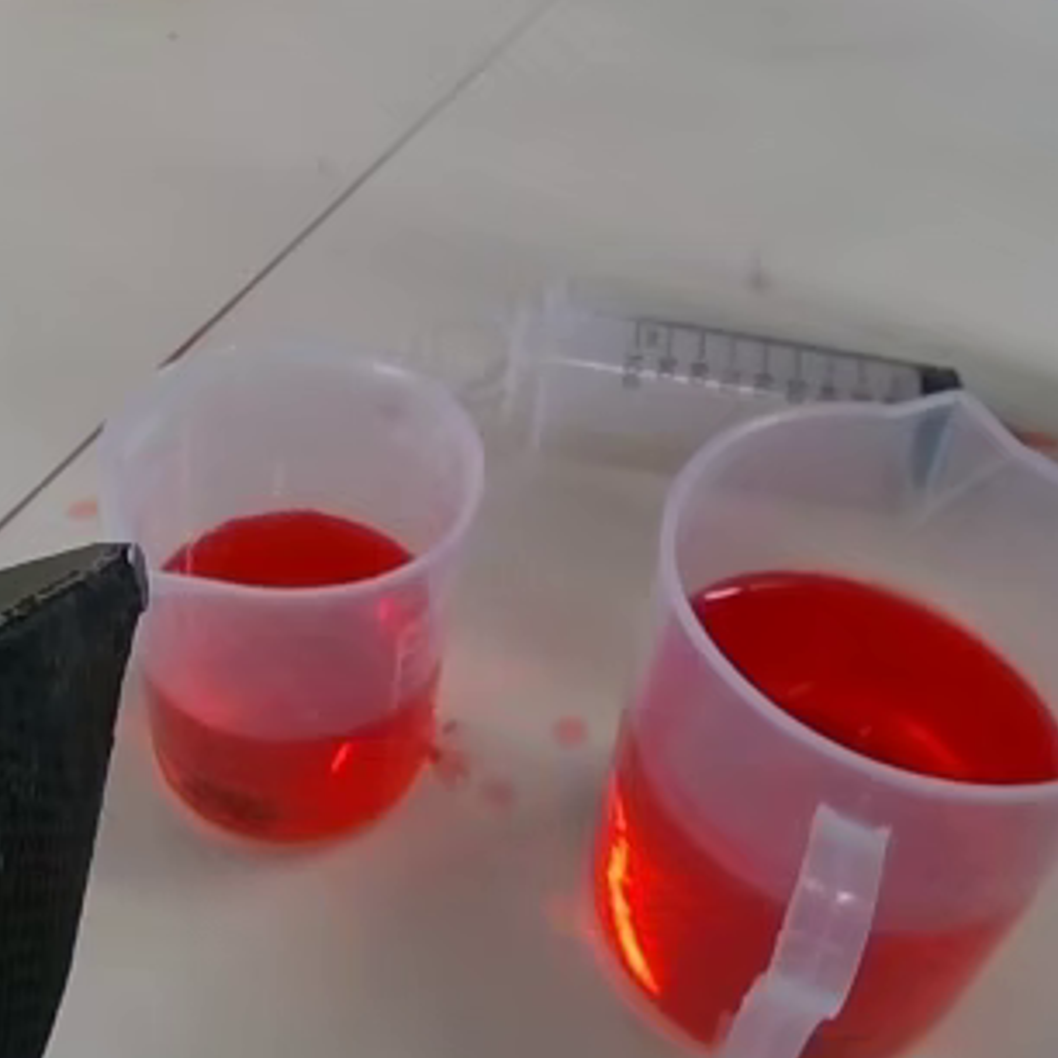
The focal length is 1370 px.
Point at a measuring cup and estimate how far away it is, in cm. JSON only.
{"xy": [295, 489], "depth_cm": 30.9}
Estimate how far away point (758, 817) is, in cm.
22.0
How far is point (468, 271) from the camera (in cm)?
45.7
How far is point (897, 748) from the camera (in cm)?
27.7
